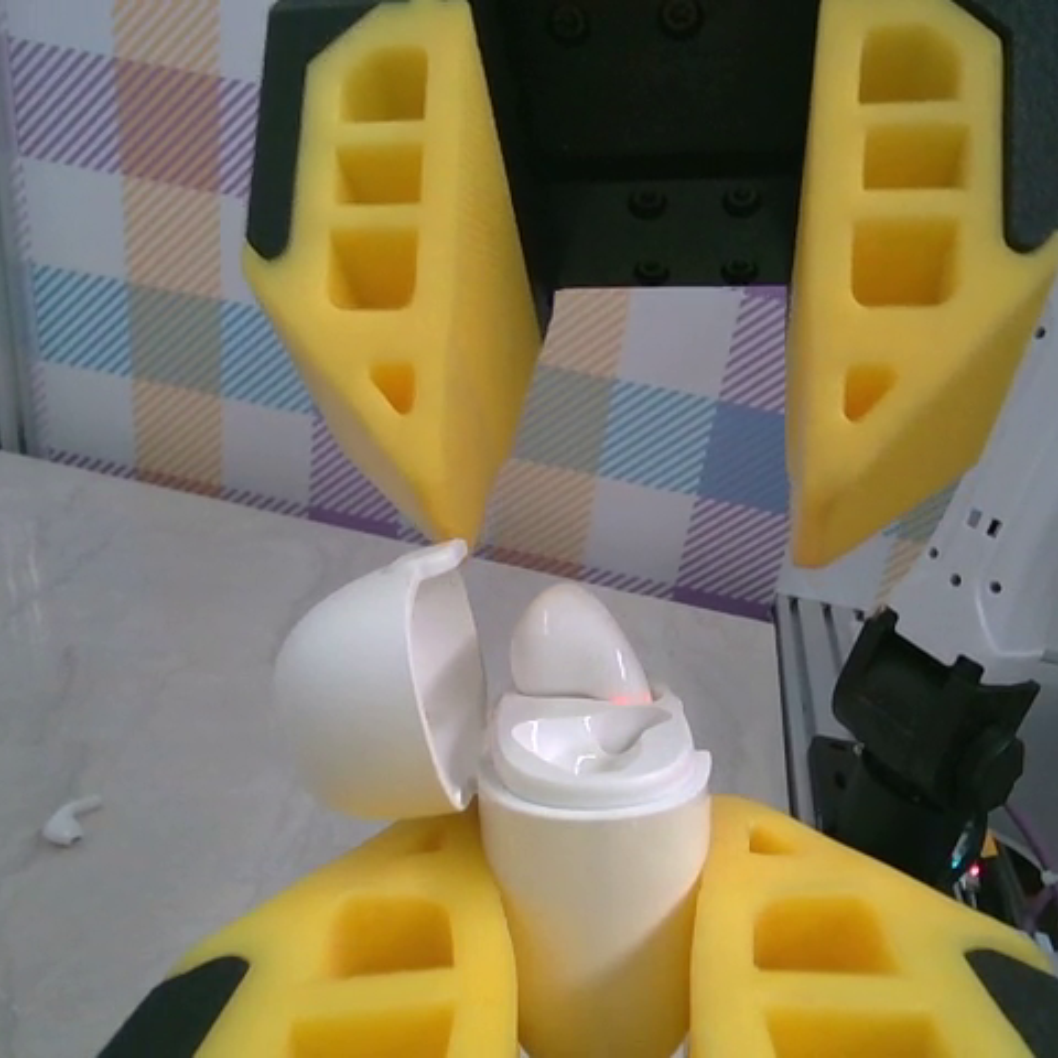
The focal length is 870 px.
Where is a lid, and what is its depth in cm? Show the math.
Pixel: (380, 677)
Endpoints: (364, 577), (397, 815)
Apparent span = sqrt((397 - 364)**2 + (815 - 577)**2) = 240 px
Physical span ~ 2.0 cm
Depth = focal length * physical span / apparent span = 870 * 2.0 / 240 = 7.2 cm
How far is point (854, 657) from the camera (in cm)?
43.7
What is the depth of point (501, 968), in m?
0.06
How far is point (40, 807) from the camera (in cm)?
42.5
